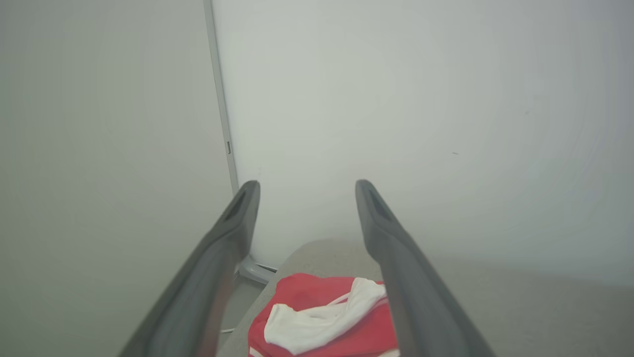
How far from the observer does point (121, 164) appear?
0.487m

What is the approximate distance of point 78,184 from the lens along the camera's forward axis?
417 mm

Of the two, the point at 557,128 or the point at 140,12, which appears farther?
the point at 140,12

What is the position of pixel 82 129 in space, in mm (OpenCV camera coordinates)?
(-426, -74, 429)

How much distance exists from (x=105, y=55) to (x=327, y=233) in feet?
2.187

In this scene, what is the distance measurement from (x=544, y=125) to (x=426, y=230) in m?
0.325

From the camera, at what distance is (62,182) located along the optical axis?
397mm

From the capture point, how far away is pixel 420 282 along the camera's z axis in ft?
0.203

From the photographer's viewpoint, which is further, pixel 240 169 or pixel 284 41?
pixel 240 169

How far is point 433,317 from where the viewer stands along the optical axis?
0.054 m

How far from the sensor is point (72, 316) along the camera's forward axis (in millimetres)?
416

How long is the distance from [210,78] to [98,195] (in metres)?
0.395

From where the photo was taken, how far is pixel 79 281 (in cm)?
42.6

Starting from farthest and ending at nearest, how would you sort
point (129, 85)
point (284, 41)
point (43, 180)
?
point (284, 41) → point (129, 85) → point (43, 180)

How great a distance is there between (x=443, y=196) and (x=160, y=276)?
2.311ft

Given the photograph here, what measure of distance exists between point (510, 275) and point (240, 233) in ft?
1.602

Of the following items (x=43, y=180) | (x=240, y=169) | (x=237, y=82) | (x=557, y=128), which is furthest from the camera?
(x=240, y=169)

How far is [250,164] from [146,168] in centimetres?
29.6

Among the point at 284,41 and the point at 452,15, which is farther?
the point at 284,41

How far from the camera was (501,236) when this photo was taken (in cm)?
53.2

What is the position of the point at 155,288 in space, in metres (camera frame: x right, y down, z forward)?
(-0.385, 0.285, 0.570)

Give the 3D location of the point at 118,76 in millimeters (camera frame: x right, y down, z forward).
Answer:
(-395, -189, 474)

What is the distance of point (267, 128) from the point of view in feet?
2.317
